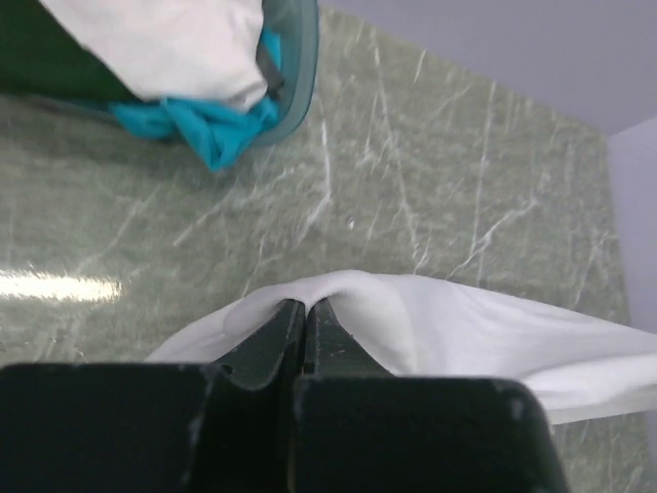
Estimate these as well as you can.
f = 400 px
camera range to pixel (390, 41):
556mm.
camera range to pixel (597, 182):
763mm.
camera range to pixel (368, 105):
514mm.
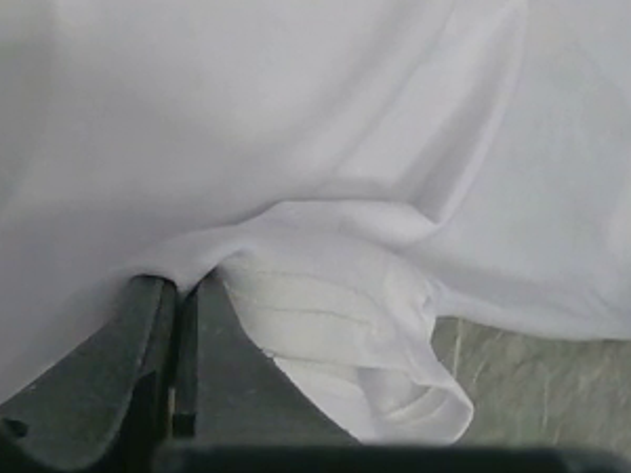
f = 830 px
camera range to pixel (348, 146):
319mm.
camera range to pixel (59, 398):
84mm.
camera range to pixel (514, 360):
411mm.
